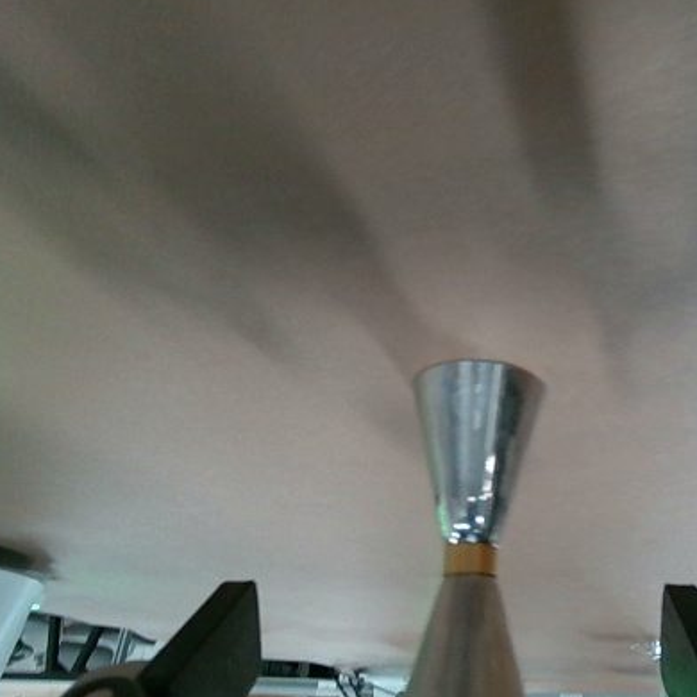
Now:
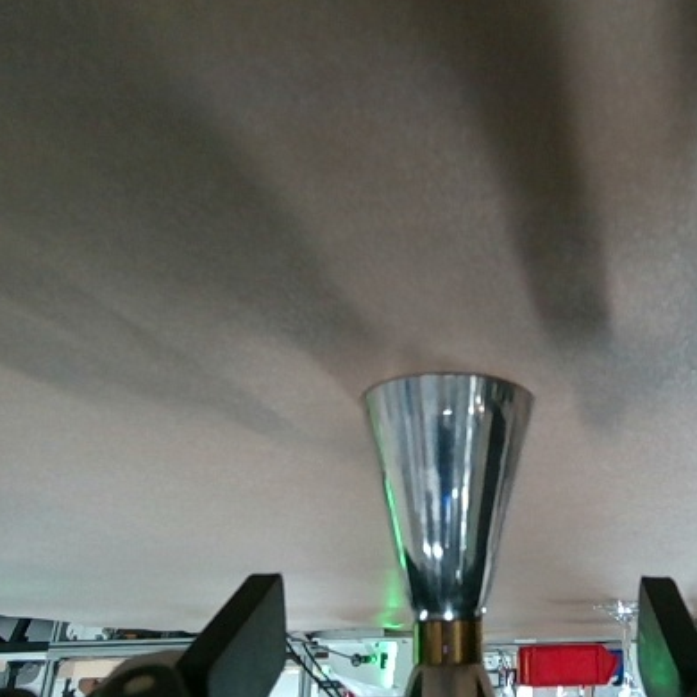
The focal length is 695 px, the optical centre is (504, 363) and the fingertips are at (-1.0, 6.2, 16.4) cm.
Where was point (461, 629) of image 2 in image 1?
[481, 553]
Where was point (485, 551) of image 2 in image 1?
[500, 485]
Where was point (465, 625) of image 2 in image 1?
[483, 548]
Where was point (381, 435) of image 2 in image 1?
[427, 409]
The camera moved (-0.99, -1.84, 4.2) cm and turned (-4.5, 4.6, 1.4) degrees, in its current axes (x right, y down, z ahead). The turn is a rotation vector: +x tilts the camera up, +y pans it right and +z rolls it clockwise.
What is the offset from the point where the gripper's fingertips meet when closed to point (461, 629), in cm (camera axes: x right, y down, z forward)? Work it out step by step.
Match in image 1: (481, 553)
Lens distortion: small
Corrected for the turn = (481, 553) rotated by (4.5, -4.6, -1.4) degrees = (430, 497)
Shift in y = 497 - 629 = -132 px
Pixels from centre = 497 - 363 = 134 px
Depth = (focal length × move down - pixels from centre × move ahead) / shift = (695 × (-1.84) - 134 × 4.2) / (-132) = (-1278.8 - 562.8) / (-132) = -1841.6 / (-132) = 14.0 cm
Right of the camera = (x - centre x) × depth / focal length = (461 - 504) × 14.0 / 695 = -0.9 cm
Down from the camera = (y - centre y) × depth / focal length = (629 - 363) × 14.0 / 695 = 5.4 cm
From the fingertips = (right, down, depth) - fingertips = (-0.9, 5.4, 14.0) - (-1.0, 6.2, 16.4) = (0.1, -0.8, -2.4) cm
Between the fingers? maybe
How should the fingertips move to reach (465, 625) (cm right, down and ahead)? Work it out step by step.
Match in image 1: (483, 548)
Lens distortion: small
Corrected for the turn = (483, 548) rotated by (4.5, -4.6, -1.4) degrees = (432, 493)
Shift in y = 493 - 625 = -132 px
Pixels from centre = 493 - 363 = 130 px
Depth = (focal length × move down - pixels from centre × move ahead) / shift = (695 × (-1.84) - 130 × 4.2) / (-132) = (-1278.8 - 546) / (-132) = -1824.8 / (-132) = 13.8 cm
Right of the camera = (x - centre x) × depth / focal length = (465 - 504) × 13.8 / 695 = -0.8 cm
Down from the camera = (y - centre y) × depth / focal length = (625 - 363) × 13.8 / 695 = 5.2 cm
From the fingertips = (right, down, depth) - fingertips = (-0.8, 5.2, 13.8) - (-1.0, 6.2, 16.4) = (0.2, -1.0, -2.6) cm
Between the fingers? maybe
